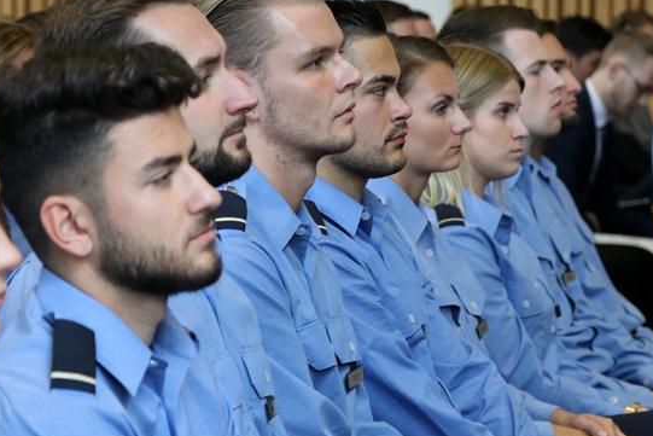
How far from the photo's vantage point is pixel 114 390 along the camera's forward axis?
6.24 feet

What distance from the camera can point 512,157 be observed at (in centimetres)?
400

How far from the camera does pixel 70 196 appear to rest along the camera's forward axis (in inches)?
76.2

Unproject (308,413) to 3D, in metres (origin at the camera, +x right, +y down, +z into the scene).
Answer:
(-0.03, 0.34, 2.48)

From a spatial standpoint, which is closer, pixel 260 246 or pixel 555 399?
pixel 260 246

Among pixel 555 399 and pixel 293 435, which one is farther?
pixel 555 399

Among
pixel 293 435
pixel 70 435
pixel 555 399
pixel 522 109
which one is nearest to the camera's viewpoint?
pixel 70 435

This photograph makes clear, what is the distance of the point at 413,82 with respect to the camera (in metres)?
3.62

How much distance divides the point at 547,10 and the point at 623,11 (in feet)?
2.01

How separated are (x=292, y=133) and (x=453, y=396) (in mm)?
765

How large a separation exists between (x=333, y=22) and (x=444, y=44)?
1.55 meters

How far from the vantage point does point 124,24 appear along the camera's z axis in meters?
2.52

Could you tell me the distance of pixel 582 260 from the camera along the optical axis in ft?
15.2

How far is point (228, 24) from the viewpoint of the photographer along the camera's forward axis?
2981 millimetres

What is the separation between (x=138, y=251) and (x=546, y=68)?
3.10m

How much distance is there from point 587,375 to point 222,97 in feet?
6.19

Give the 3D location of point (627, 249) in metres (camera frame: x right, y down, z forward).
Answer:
(1.24, 0.13, 5.82)

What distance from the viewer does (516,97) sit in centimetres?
410

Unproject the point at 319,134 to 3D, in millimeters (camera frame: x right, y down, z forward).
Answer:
(-15, -169, 2869)

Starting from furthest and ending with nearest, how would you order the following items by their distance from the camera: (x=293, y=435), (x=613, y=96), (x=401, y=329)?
(x=613, y=96), (x=401, y=329), (x=293, y=435)

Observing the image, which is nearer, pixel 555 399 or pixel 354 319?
pixel 354 319

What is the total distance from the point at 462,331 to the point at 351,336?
686 mm

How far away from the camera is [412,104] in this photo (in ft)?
11.8
